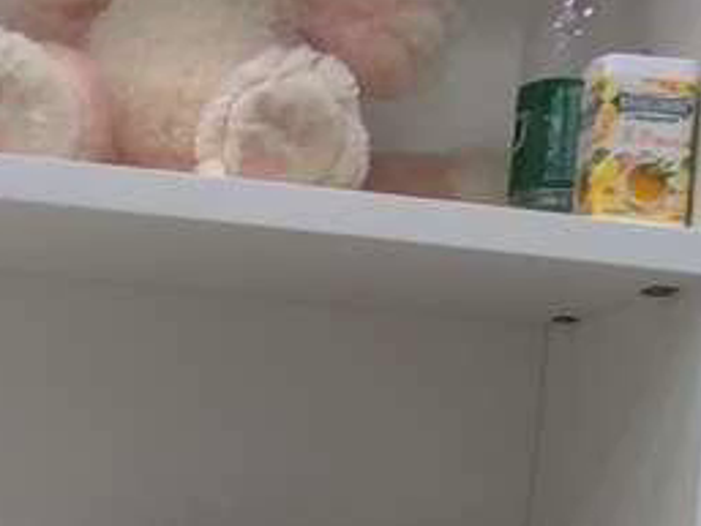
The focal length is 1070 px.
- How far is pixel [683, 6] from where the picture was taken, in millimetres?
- Around 527 millimetres.
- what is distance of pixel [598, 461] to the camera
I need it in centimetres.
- Roughly 55.0 centimetres.
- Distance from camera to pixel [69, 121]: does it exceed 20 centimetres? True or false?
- True.
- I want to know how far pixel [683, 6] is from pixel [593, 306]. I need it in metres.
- roughly 0.149 metres
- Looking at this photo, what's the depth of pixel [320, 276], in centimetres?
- Maybe 53.9 centimetres.
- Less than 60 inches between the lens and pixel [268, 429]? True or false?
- True.
